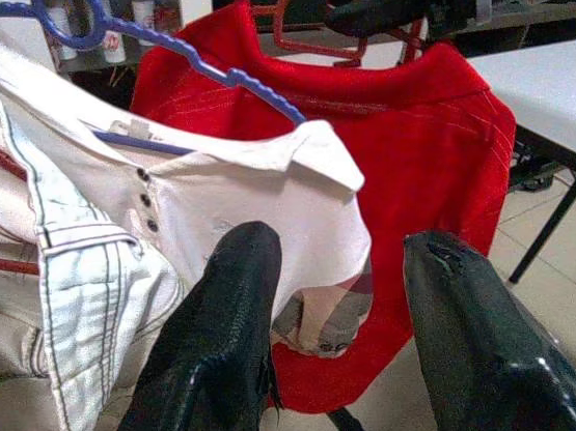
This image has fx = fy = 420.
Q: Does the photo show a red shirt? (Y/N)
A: Y
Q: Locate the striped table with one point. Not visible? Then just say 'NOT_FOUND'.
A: NOT_FOUND
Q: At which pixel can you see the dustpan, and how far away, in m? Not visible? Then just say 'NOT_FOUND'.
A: NOT_FOUND
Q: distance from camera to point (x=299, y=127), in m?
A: 0.272 meters
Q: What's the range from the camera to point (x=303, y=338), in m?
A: 0.399 meters
